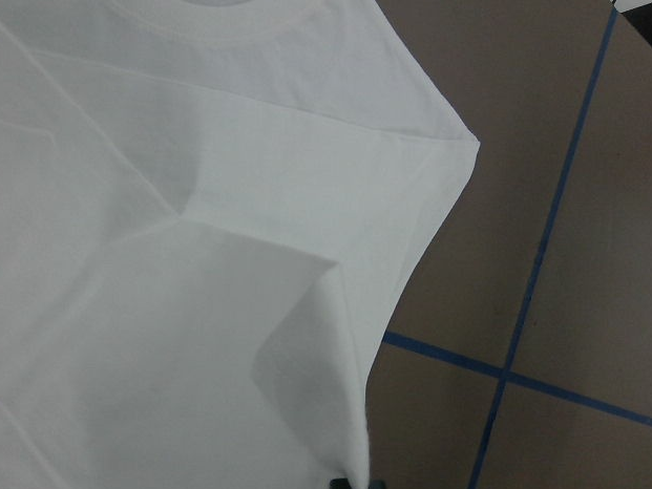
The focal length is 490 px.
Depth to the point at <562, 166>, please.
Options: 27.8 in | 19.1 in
19.1 in
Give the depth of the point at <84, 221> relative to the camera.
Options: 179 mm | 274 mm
274 mm
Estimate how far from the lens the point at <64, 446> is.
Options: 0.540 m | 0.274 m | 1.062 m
0.274 m
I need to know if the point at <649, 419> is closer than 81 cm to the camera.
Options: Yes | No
Yes
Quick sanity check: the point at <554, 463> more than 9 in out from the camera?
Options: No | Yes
Yes
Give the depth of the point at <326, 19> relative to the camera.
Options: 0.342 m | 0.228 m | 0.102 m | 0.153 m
0.342 m
